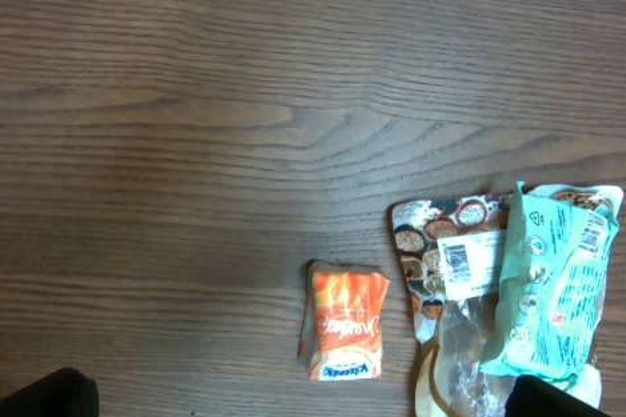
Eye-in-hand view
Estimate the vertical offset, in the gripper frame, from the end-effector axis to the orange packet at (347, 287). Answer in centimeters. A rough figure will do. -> For the arm to point straight at the orange packet at (347, 287), its up/down shift in gripper coordinates is 7 centimeters down.
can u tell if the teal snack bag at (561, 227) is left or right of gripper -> Right!
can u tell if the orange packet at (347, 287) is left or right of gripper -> Right!
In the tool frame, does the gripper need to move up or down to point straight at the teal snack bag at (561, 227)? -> In the gripper's own frame, the vertical direction toward the teal snack bag at (561, 227) is down.
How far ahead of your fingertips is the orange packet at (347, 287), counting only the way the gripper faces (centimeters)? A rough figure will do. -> Approx. 16 centimeters.
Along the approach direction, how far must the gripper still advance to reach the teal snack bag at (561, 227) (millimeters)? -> The teal snack bag at (561, 227) is 169 millimeters ahead.
